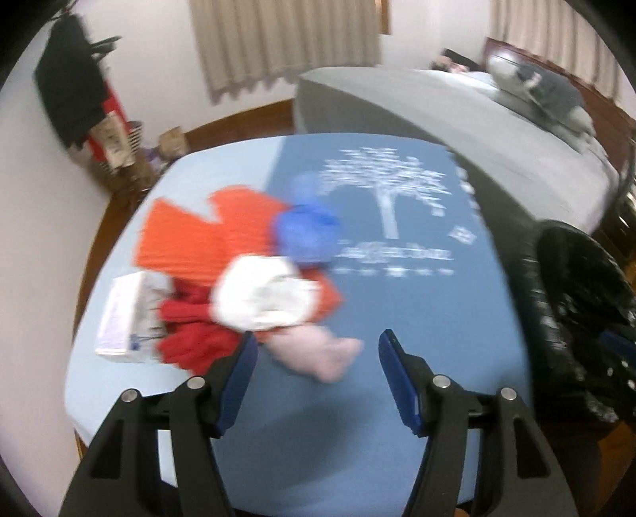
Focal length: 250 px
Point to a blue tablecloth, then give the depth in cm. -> <398, 318>, 21.4 cm
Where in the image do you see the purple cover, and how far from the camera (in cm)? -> purple cover not found
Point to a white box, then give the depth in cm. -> <127, 314>, 19.9 cm
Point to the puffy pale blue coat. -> puffy pale blue coat not found
